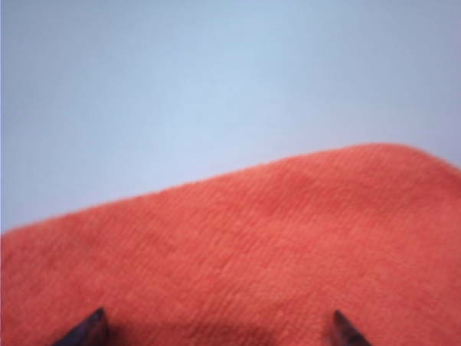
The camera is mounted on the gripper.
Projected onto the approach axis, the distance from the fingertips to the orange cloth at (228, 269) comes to 0.023 m.
